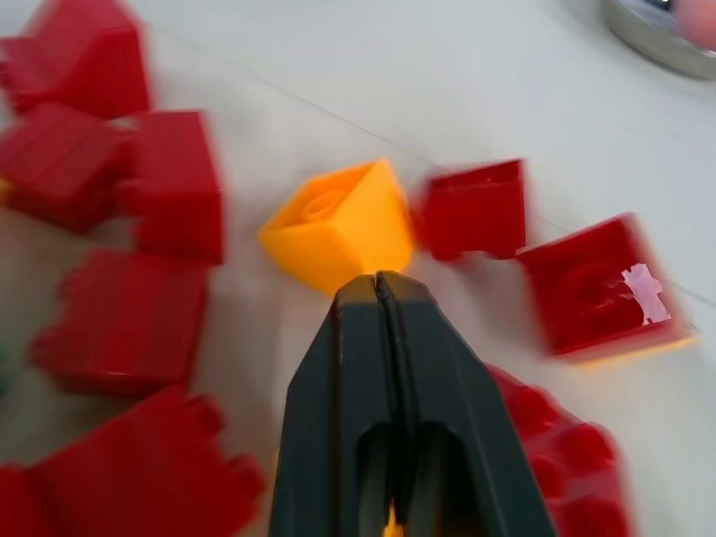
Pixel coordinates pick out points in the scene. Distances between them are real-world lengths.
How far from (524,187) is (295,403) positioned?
4.16 inches

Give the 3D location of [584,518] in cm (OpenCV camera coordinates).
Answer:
(4.9, 5.3, 9.2)

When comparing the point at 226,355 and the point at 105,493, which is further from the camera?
the point at 226,355

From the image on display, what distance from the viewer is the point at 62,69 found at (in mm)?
133

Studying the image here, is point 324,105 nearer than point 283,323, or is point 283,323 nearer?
point 283,323

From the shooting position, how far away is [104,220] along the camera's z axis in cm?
13.5

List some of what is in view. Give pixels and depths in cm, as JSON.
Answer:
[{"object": "orange brick", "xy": [335, 225], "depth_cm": 11.9}]

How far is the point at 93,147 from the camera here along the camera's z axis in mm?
128

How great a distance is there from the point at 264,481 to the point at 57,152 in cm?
10.7

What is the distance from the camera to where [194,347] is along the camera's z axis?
4.36 inches

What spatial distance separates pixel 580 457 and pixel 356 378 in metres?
0.069

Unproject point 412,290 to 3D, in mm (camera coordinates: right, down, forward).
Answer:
(11, 4, 80)

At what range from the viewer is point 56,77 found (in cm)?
13.2

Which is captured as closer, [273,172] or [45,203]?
[45,203]

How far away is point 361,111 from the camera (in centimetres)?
21.0

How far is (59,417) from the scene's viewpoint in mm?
105

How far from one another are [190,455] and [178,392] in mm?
14

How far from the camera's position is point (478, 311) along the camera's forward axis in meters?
0.156
